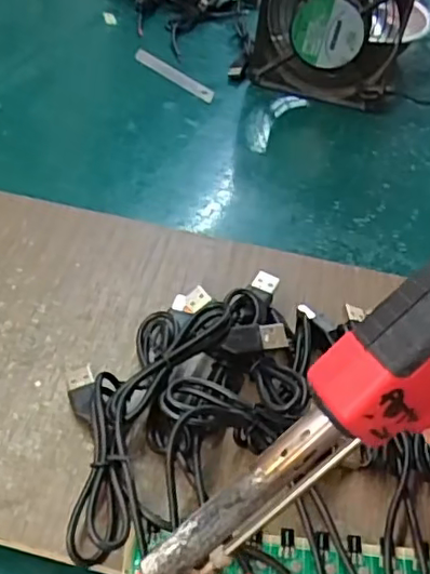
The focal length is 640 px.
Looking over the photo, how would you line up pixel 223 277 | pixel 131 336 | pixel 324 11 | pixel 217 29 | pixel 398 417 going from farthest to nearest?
pixel 217 29 > pixel 324 11 > pixel 223 277 > pixel 131 336 > pixel 398 417

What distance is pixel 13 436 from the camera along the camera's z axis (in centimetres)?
28.5

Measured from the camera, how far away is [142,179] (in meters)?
0.470

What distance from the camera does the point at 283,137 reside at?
551 mm

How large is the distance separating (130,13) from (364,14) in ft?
0.833

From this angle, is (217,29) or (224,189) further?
(217,29)

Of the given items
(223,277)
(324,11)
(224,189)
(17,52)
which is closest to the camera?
(223,277)

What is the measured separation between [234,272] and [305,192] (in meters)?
0.140

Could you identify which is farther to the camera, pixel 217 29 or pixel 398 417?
pixel 217 29

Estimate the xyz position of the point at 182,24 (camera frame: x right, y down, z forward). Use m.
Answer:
(-0.033, -0.259, 0.629)

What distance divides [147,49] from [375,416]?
48.7 centimetres

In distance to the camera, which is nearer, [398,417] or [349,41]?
[398,417]

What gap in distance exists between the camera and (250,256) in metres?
0.378

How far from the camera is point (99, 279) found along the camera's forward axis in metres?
0.355

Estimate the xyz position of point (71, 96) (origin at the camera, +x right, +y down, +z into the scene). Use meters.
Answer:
(-0.119, -0.158, 0.528)

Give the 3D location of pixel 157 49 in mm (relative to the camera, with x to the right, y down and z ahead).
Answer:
(-54, -222, 594)

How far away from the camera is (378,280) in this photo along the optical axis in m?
0.377

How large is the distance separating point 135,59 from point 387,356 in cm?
46.4

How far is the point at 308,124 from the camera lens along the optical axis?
0.561 metres

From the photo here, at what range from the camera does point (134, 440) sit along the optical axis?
0.293 m

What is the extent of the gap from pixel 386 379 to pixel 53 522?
15.0 centimetres

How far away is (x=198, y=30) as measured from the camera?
24.85 inches

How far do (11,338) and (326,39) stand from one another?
0.371 metres
